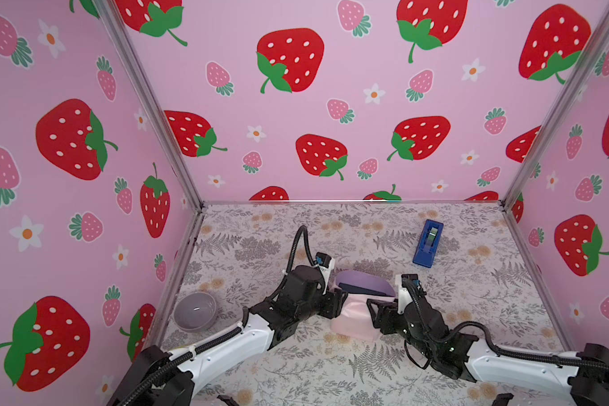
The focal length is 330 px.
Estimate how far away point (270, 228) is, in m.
1.17
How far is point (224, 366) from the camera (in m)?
0.52
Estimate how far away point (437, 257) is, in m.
1.09
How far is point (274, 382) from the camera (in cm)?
83.4
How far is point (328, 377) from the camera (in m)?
0.84
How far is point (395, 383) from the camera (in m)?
0.83
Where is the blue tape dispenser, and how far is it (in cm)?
(427, 244), 104.5 cm
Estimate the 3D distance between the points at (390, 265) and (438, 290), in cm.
16.7
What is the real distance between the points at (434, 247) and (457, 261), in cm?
9.9
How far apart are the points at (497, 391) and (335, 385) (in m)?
0.41
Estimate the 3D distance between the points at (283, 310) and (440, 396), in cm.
46.8
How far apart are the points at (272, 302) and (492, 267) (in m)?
0.75
